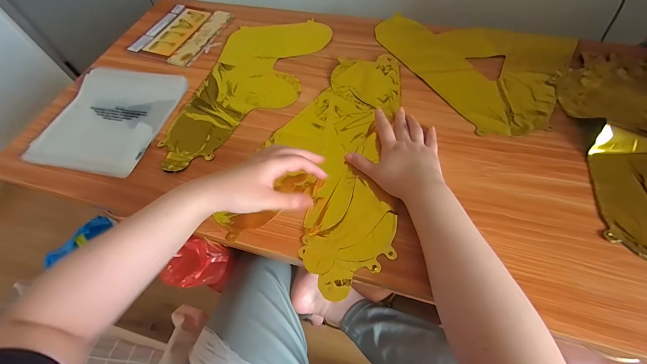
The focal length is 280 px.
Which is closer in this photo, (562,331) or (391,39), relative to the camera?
(562,331)

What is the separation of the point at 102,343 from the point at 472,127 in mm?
852

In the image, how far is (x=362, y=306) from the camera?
567 mm

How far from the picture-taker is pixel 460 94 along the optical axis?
495mm

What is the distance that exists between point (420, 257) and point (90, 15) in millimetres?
1956

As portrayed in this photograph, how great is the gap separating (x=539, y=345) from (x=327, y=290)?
0.208 metres

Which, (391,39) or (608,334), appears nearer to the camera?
(608,334)

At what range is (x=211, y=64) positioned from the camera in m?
0.580

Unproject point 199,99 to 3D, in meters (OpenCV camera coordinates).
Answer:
(-0.234, -0.155, 0.528)

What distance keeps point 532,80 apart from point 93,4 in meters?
1.917

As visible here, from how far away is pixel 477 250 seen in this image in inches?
11.58

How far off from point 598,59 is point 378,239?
0.532 metres

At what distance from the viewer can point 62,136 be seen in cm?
49.0

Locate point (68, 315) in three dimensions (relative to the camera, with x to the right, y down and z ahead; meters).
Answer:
(-0.255, 0.133, 0.281)

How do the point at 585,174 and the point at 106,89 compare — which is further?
the point at 106,89

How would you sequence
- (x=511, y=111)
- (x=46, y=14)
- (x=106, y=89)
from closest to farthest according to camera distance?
(x=511, y=111) → (x=106, y=89) → (x=46, y=14)

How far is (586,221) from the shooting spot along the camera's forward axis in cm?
36.3

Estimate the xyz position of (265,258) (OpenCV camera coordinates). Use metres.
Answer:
(-0.120, 0.160, 0.584)

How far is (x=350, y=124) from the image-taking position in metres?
0.472

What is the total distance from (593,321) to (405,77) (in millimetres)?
429

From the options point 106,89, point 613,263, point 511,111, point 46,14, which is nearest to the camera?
point 613,263

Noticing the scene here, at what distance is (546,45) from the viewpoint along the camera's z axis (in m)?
0.538

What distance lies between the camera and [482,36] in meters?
0.560
